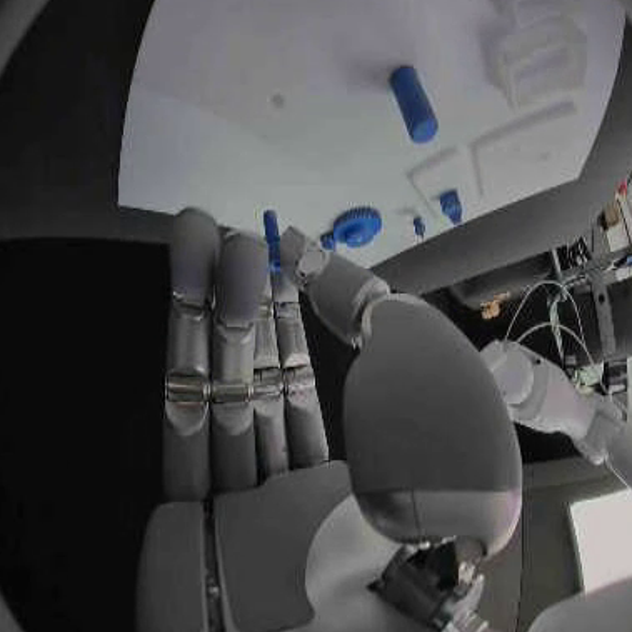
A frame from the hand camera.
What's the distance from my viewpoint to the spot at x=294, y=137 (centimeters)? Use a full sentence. The estimated depth of the spot at x=294, y=137 from the camera is 14.1 cm.
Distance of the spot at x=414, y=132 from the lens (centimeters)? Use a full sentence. The estimated depth of the spot at x=414, y=132 from the camera is 9.1 cm.
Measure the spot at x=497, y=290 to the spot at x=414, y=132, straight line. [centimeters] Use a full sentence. The distance from the spot at x=497, y=290 to the spot at x=414, y=132 is 152.3 cm.
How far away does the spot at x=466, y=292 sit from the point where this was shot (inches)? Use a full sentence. From the lens, the spot at x=466, y=292 is about 49.5 in away.
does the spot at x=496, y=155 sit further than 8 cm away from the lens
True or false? true
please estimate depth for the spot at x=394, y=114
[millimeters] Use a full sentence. Measured from the camera, the spot at x=394, y=114 is 131 mm away.
